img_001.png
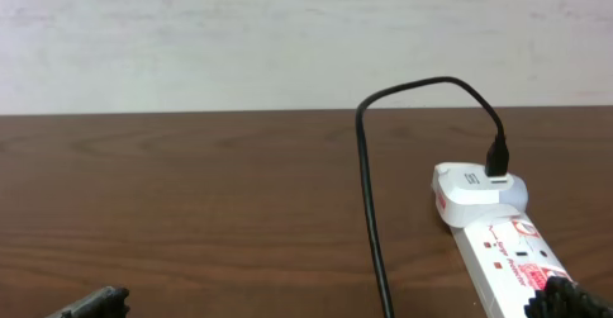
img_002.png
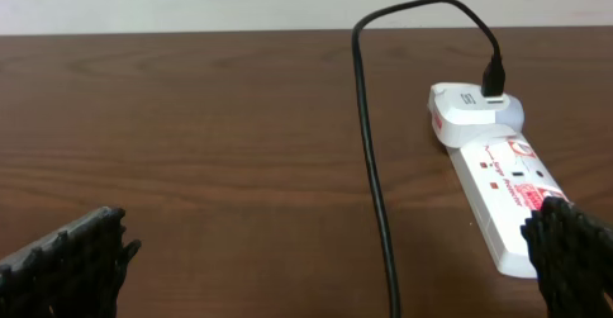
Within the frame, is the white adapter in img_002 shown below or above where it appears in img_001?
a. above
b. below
a

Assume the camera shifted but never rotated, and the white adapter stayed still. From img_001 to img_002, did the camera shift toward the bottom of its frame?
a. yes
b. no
a

